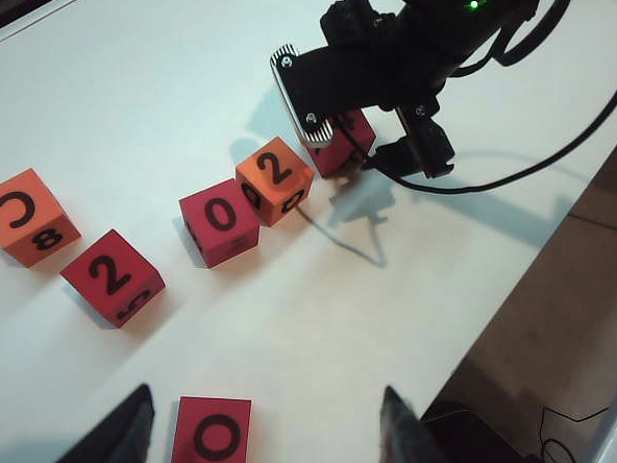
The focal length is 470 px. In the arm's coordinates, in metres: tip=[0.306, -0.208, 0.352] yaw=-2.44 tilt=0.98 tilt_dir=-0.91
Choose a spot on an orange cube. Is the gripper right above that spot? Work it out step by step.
Orange cube: pixel (19, 210)
Spot straight below the gripper: (268, 444)
Gap right in the picture ≈ -0.206 m
Gap up in the picture ≈ 0.159 m
Picture right, in the arm's axes = (cos(yaw), sin(yaw)) = (cos(-2.44), sin(-2.44)) = (-0.764, -0.645)
Picture up, in the arm's axes = (-sin(yaw), cos(yaw)) = (0.645, -0.764)
Move = gap right × picture right + gap up × picture up = -0.206 × (-0.764, -0.645) + 0.159 × (0.645, -0.764) = (0.260, 0.011) m
Target = tip + move = (0.306, -0.208) + (0.260, 0.011) = (0.566, -0.197) m
Distance to move = √(0.260² + 0.011²) = 0.260 m
Lined up (within 0.02 m)? 0.260 ≥ 0.02, so no
